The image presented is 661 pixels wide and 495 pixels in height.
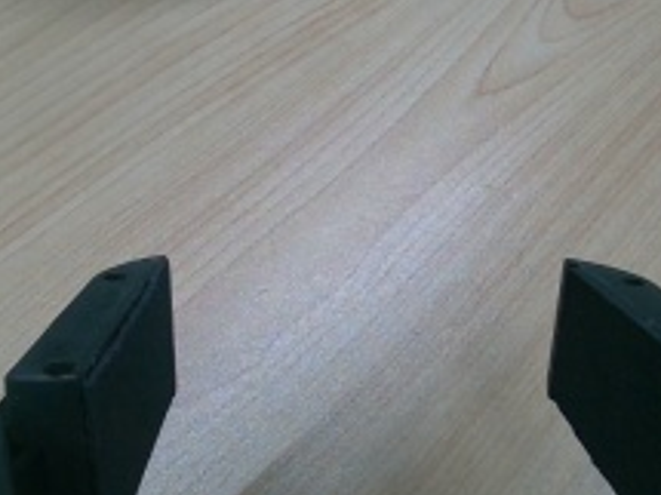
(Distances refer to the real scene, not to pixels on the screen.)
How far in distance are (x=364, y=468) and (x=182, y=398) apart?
3.8 centimetres

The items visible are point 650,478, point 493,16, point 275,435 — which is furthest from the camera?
point 493,16

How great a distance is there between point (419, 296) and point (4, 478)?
0.101 metres

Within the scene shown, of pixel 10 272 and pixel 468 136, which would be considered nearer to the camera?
pixel 10 272

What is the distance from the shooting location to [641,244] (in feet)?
0.507

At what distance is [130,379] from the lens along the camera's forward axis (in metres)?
0.080

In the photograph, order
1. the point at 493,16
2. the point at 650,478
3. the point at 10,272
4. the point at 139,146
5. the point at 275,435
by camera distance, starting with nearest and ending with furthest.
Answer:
1. the point at 650,478
2. the point at 275,435
3. the point at 10,272
4. the point at 139,146
5. the point at 493,16

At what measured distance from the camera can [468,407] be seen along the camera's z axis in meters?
0.131

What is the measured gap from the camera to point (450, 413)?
13.0 cm

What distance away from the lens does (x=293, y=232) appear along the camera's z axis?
0.516 feet

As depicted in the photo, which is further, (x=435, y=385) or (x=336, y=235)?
(x=336, y=235)

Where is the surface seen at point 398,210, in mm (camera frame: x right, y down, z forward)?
(16, -9, 161)

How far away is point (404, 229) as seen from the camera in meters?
0.157

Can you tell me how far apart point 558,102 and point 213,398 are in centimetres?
12.0

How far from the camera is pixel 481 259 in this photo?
5.99 inches

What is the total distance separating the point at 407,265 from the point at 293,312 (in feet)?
0.092

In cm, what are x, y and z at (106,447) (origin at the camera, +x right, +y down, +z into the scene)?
(-2.5, 2.2, 7.1)

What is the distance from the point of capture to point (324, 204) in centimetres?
16.2

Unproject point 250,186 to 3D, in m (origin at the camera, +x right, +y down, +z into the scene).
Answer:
(-0.020, -0.015, 0.166)

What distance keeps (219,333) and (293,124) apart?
0.065 m

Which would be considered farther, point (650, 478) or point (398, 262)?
point (398, 262)

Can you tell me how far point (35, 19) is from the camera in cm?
20.8

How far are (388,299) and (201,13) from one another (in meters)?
0.119
